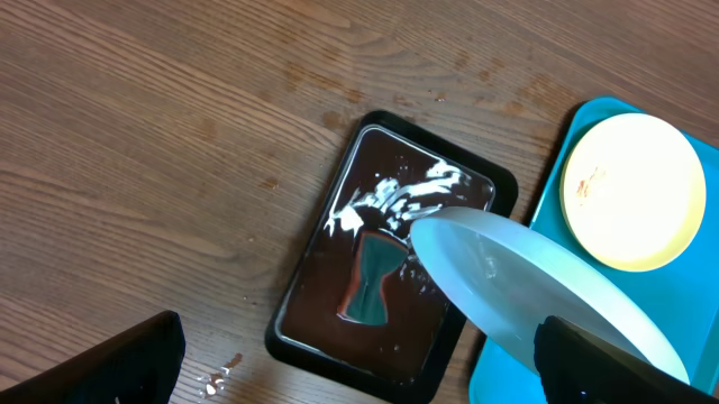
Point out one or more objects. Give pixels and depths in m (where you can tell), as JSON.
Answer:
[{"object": "turquoise tray", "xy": [562, 146], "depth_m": 0.426}, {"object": "blue plate", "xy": [528, 281]}]

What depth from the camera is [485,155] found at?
1.399 feet

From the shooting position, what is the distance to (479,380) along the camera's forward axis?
421mm

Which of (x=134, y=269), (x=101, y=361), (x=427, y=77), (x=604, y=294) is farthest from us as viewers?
(x=427, y=77)

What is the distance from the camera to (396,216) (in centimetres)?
40.7

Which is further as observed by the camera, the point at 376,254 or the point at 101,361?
the point at 376,254

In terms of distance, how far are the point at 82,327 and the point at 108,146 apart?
185mm

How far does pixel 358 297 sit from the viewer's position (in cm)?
40.0

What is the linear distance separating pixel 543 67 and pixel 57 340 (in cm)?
60.9

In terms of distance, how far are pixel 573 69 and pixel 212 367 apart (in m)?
0.540

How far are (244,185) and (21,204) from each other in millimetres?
216

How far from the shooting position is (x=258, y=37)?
0.392 metres

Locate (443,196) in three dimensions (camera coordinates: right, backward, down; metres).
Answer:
(0.093, -0.415, -0.007)

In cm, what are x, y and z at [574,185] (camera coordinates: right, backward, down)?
(25.6, -43.5, -2.1)

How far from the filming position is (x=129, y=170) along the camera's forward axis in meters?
0.373

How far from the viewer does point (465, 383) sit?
422mm

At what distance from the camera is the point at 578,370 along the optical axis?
0.078m

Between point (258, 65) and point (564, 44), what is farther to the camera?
point (564, 44)
